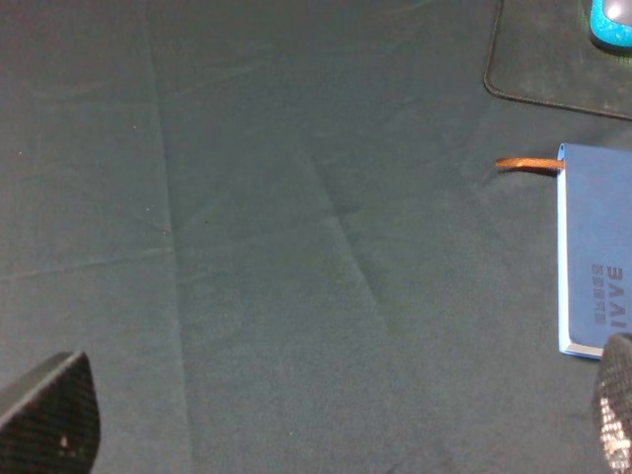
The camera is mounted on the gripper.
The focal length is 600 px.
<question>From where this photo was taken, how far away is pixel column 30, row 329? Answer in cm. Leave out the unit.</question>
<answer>37.3</answer>
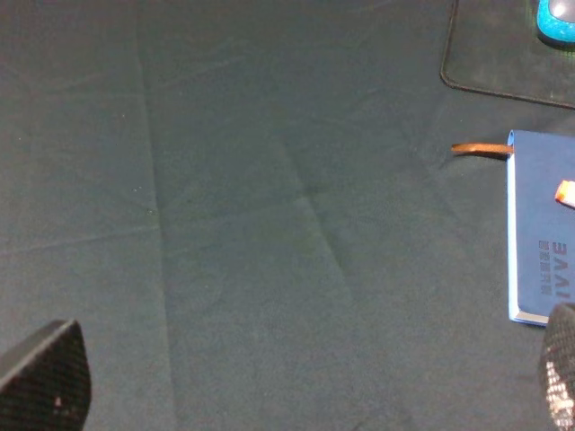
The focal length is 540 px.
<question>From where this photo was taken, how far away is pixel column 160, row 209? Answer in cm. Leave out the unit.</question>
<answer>41.1</answer>
